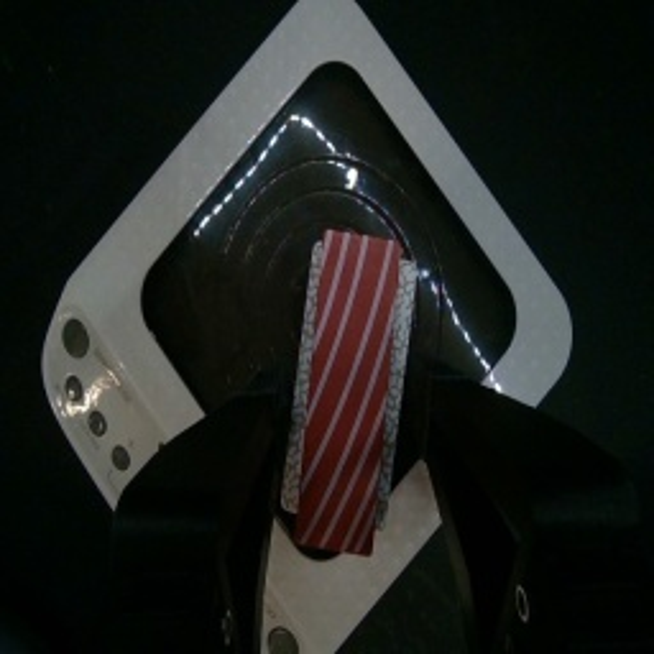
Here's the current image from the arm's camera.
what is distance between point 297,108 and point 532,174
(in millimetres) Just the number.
102
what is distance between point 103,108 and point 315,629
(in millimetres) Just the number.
188
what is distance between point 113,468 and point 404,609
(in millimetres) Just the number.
127
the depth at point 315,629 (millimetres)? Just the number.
156
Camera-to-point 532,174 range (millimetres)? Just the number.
170
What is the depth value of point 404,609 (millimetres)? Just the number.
164
